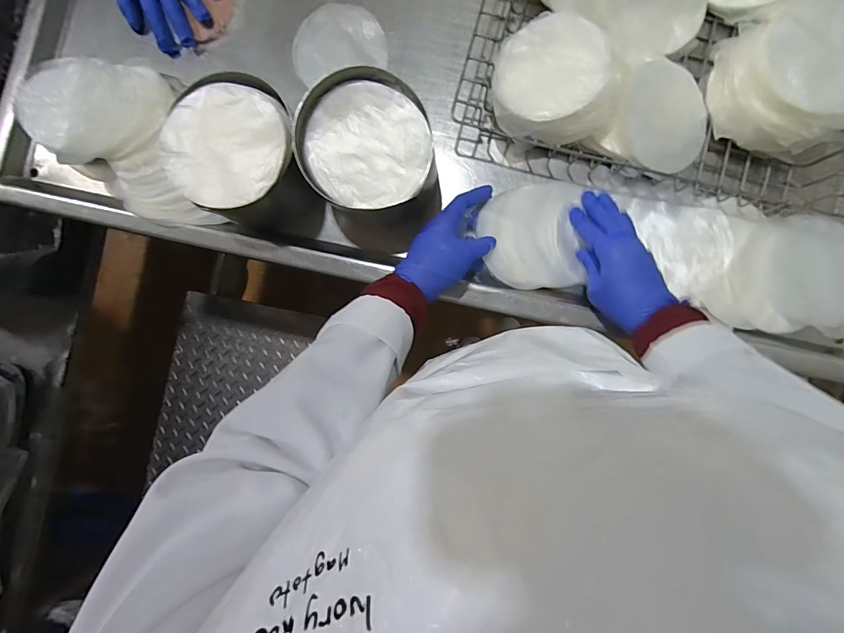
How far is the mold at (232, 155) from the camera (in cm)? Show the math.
Edge pixels: (244, 73), (244, 227)
Physical size ≈ 17.4 cm
Size in the image = 227 - 73 = 154 px
Focal length ≈ 410 px
Distance from the camera = focal length × physical size / size in the image = 410 × 17.4 / 154 = 46.3 cm
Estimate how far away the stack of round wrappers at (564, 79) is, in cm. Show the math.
Edge pixels: (491, 79), (621, 79)
Physical size ≈ 15.1 cm
Size in the image = 621 - 491 = 130 px
Distance from the camera = focal length × physical size / size in the image = 410 × 15.1 / 130 = 47.6 cm
